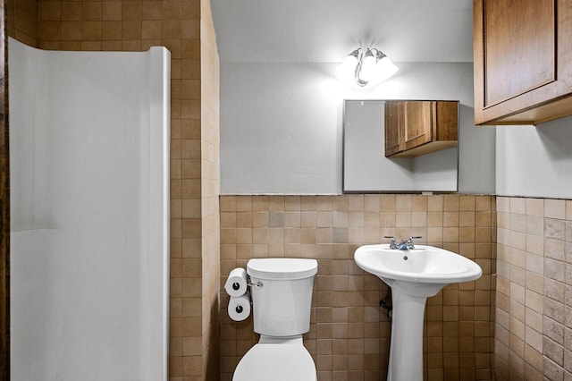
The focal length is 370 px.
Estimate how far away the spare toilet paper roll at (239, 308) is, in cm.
187.3
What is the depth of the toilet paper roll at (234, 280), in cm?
184.9
